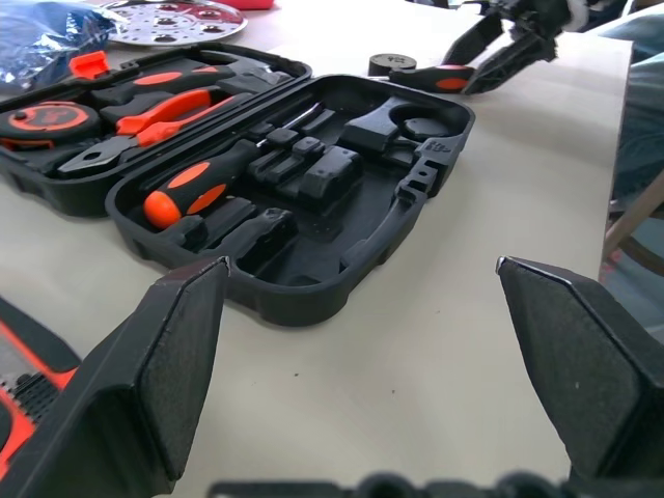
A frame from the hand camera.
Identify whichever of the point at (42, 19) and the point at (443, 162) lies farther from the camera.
the point at (42, 19)
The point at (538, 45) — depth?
346 millimetres
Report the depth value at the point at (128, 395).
57 millimetres
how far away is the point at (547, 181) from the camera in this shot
286 millimetres
